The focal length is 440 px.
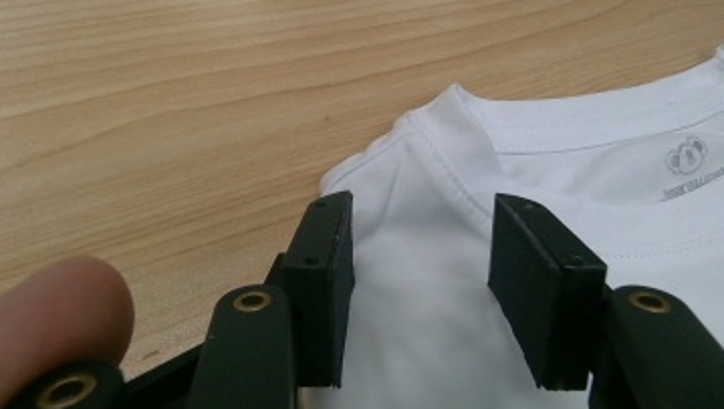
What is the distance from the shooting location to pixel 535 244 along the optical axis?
76 mm

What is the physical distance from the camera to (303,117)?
140 millimetres

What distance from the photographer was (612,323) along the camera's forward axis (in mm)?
64

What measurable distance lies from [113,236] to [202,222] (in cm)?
2.2

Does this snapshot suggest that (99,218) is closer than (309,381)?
No

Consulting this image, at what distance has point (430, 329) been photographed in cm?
10.7

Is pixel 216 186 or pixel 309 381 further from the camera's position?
pixel 216 186

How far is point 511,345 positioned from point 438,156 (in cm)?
5.1

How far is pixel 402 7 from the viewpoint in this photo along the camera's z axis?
17.4cm

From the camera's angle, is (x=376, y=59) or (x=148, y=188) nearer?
(x=148, y=188)

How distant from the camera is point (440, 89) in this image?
15.1cm

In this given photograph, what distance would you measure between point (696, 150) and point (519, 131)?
0.06 metres

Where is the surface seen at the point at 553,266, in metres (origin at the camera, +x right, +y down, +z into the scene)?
(0.031, 0.010, 0.069)

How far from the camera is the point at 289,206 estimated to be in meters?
0.12

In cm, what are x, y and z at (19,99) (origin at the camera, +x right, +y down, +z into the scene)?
(-10.3, -3.2, 13.6)

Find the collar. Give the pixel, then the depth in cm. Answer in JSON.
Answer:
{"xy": [654, 123], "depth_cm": 14.9}

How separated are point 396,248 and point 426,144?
0.113ft

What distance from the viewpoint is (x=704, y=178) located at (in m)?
0.14
